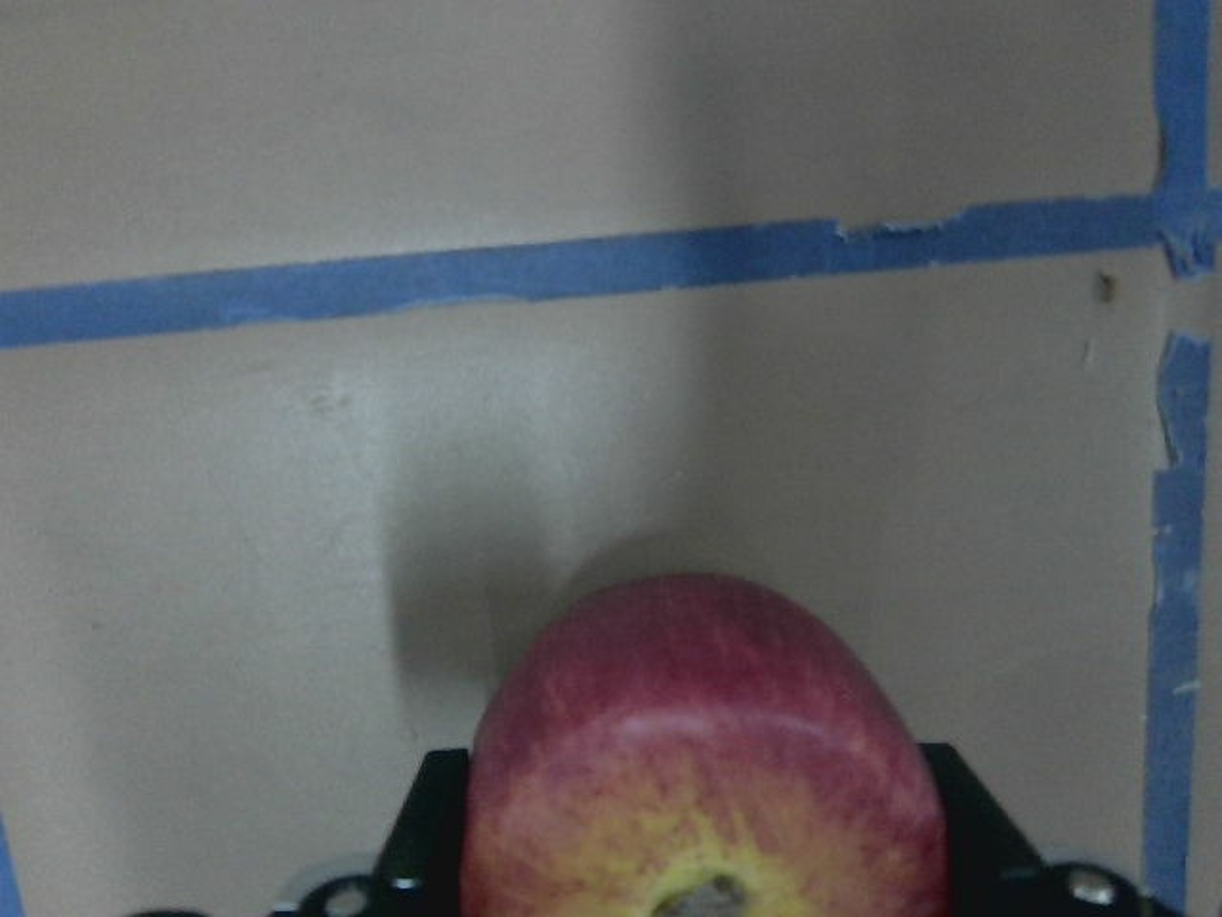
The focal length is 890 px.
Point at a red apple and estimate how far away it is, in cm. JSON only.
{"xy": [690, 753], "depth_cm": 11.9}
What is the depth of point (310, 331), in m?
0.160
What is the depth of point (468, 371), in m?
0.162
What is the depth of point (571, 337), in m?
0.161
